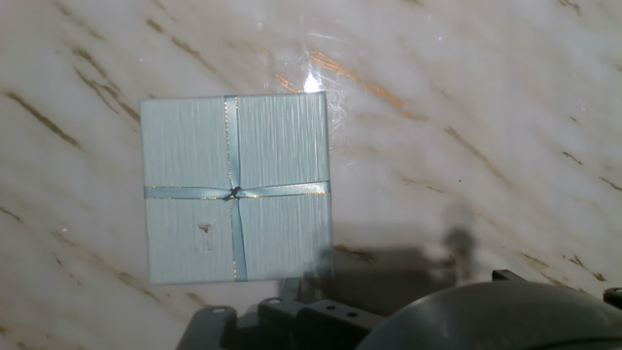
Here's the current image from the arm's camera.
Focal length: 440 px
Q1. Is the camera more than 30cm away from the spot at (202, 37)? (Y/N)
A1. Y

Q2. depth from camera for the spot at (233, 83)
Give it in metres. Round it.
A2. 0.42m

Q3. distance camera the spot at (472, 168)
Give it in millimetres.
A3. 426mm

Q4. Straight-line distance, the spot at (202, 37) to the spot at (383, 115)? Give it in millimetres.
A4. 189mm

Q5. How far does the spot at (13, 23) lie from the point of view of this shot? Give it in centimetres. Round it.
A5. 42cm

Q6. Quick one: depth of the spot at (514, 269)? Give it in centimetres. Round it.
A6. 43cm

